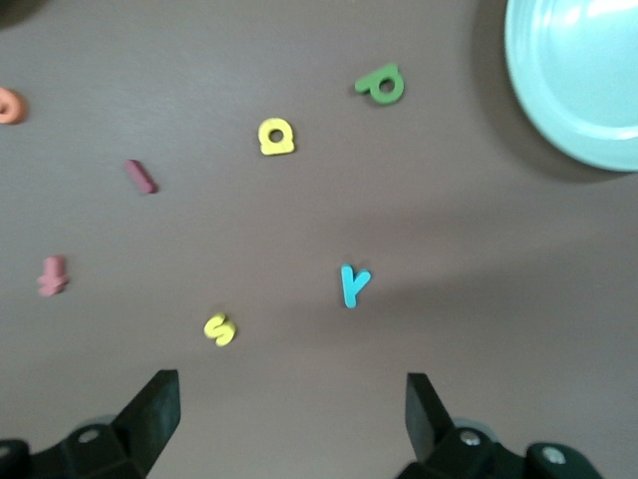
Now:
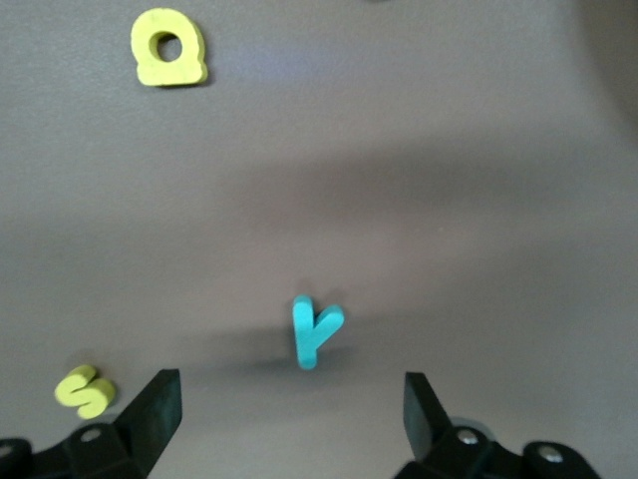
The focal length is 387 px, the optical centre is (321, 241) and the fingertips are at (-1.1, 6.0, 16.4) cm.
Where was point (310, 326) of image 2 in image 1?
[351, 281]
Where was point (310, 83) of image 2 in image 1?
[346, 149]
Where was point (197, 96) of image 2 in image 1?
[289, 158]
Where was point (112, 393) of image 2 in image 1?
[234, 329]
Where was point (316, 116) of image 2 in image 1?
[350, 165]
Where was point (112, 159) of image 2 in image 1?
[243, 192]
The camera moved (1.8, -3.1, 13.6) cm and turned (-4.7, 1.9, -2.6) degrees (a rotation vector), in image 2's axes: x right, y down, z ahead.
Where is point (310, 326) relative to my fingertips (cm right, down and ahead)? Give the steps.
Match in image 1: (351, 281)
Lens distortion: small
With the camera's turn undone = (351, 281) rotated by (4.7, -1.9, 2.6) degrees = (337, 250)
Parallax in y = 250 - 326 = -76 px
Pixels from centre = 250 - 241 = 9 px
Depth = (focal length · move down - pixels from centre · move ahead) / parallax = (387 · (-3.1) - 9 · 13.6) / (-76) = (-1199.7 - 122.4) / (-76) = -1322.1 / (-76) = 17.4 cm
Right of the camera = (x - centre x) · depth / focal length = (310 - 321) · 17.4 / 387 = -0.5 cm
Down from the camera = (y - centre y) · depth / focal length = (326 - 241) · 17.4 / 387 = 3.8 cm
From the fingertips = (right, down, depth) - fingertips = (-0.5, 3.8, 17.4) - (-1.1, 6.0, 16.4) = (0.6, -2.2, 1.0) cm
Would closing now pinch that exact spot? no
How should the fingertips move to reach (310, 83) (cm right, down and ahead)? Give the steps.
Match in image 1: (346, 149)
Lens distortion: small
With the camera's turn undone = (346, 149) rotated by (4.7, -1.9, 2.6) degrees = (339, 116)
Parallax in y = 116 - 83 = 33 px
Pixels from centre = 116 - 241 = -125 px
Depth = (focal length · move down - pixels from centre · move ahead) / parallax = (387 · (-3.1) - (-125) · 13.6) / 33 = (-1199.7 - (-1700)) / 33 = 500.3 / 33 = 15.2 cm
Right of the camera = (x - centre x) · depth / focal length = (310 - 321) · 15.2 / 387 = -0.4 cm
Down from the camera = (y - centre y) · depth / focal length = (83 - 241) · 15.2 / 387 = -6.2 cm
From the fingertips = (right, down, depth) - fingertips = (-0.4, -6.2, 15.2) - (-1.1, 6.0, 16.4) = (0.7, -12.2, -1.2) cm
Would closing now pinch that exact spot? no
